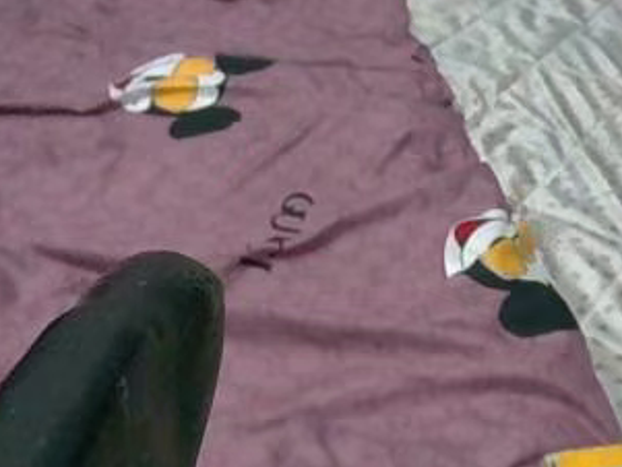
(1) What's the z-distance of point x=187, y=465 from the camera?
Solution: Approximately 0.095 m
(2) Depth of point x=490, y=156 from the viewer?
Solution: Approximately 0.660 m
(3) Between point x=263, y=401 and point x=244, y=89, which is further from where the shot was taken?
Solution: Point x=244, y=89
